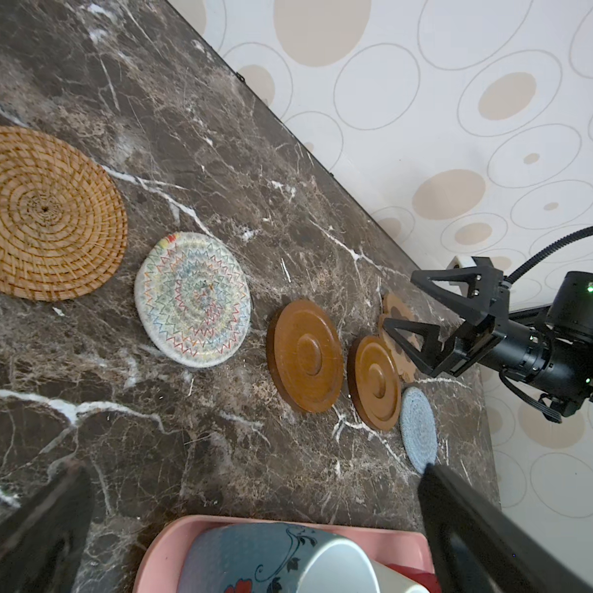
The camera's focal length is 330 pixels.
Q: From the tips of the fingers, how far is it to the light blue cup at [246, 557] (centimetres)? Roughly is fine. Just the number.
A: 11
Q: left/right distance from the fingertips to the rattan coaster at [25, 213]
Give it in centimetres. Roughly is fine.
A: left 14
Q: How deep is the rattan coaster at [25, 213] relative to the fingertips, in the gripper's pointing direction (centimetres)? Roughly is fine. Just the number.
A: 14
